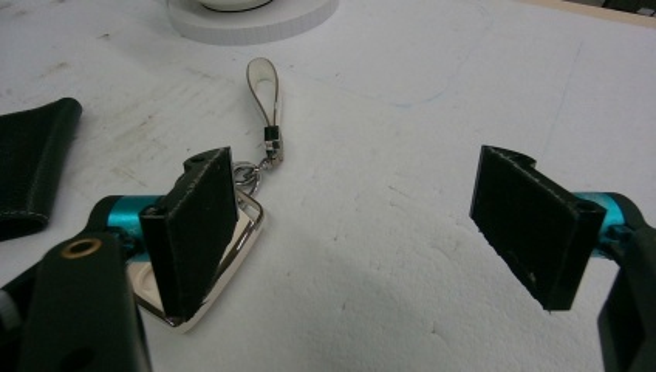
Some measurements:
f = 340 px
Query: What's the distance to the spot at x=53, y=140 from the camera position?
Result: I'd say 19.5 cm.
Query: Quick one: depth of the spot at x=480, y=36?
Result: Estimated at 27.8 cm.
Query: Tell me whether the spot at x=314, y=208 is closer to the camera than the spot at x=248, y=39.
Result: Yes
Query: Which has the larger distance to the camera, the spot at x=492, y=192 or the spot at x=336, y=115?
Result: The spot at x=336, y=115.
Query: Distance between the spot at x=53, y=140 and the spot at x=248, y=39 please
Result: Roughly 15.9 cm in a straight line.
Query: please estimate depth for the spot at x=135, y=242
Result: Close to 7.8 cm.
